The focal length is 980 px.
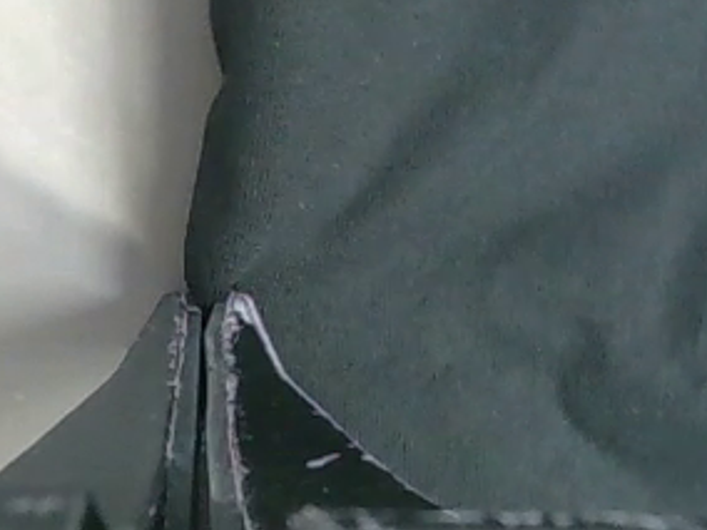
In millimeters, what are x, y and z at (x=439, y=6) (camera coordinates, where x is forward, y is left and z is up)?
(156, -13, 41)

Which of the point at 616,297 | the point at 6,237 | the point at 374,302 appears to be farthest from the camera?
the point at 616,297

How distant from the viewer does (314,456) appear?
0.286 ft

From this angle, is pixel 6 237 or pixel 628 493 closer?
pixel 6 237

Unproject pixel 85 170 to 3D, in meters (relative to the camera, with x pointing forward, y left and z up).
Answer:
(0.134, 0.038, 0.013)

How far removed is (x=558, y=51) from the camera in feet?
0.564

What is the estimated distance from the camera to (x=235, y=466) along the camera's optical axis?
8.4 cm

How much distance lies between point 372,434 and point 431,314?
0.073 feet

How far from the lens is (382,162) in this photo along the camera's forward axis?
157 millimetres

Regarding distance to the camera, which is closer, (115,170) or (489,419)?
(115,170)

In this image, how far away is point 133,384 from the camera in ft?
0.342

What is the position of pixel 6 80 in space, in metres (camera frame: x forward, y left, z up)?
(0.125, 0.047, 0.025)

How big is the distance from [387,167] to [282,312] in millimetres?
28

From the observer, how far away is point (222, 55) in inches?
5.59

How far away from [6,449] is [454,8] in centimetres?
9.7

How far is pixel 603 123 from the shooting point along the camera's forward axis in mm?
180

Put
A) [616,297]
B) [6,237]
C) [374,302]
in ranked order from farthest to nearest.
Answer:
1. [616,297]
2. [374,302]
3. [6,237]

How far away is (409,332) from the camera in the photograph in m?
0.167

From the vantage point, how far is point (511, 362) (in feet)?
0.590

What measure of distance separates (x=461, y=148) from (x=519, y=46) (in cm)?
2.0

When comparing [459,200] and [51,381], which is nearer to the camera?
[51,381]

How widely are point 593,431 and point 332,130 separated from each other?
8.3cm

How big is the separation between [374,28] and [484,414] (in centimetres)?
7.1
